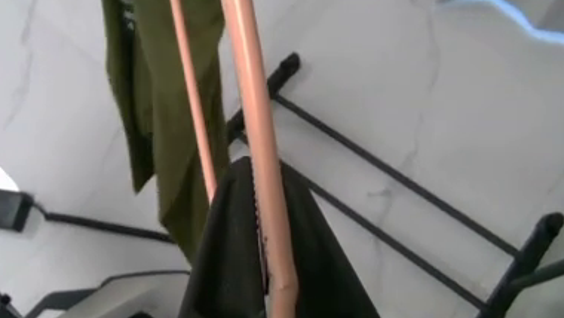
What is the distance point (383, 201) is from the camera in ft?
3.83

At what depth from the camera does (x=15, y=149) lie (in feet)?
4.10

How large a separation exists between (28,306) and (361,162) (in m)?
0.88

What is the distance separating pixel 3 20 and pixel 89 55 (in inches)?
13.84

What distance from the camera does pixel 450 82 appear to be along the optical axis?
1.29 metres

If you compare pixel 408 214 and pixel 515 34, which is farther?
pixel 515 34

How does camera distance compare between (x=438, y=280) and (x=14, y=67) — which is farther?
(x=14, y=67)

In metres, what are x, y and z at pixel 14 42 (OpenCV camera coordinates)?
(-0.831, -0.365, 1.410)

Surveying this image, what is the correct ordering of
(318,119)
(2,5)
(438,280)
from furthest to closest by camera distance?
1. (2,5)
2. (318,119)
3. (438,280)

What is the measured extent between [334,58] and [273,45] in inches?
6.74

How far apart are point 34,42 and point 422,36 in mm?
1126

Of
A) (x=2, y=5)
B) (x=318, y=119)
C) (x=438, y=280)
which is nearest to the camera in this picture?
(x=438, y=280)

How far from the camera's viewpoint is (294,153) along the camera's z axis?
122.1cm

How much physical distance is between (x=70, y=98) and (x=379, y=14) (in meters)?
0.90

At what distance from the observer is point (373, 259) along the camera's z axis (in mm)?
1111

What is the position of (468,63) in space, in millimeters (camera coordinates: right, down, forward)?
(469, -243, 1319)

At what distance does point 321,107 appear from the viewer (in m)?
1.27

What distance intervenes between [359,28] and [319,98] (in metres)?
0.24

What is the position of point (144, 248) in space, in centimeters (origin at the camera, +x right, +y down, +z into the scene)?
(-33.5, 21.8, 112.7)

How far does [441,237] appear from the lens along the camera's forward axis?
113.0cm

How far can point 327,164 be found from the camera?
3.969 feet

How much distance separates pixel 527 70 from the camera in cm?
130.7

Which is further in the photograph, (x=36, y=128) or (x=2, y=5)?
(x=2, y=5)
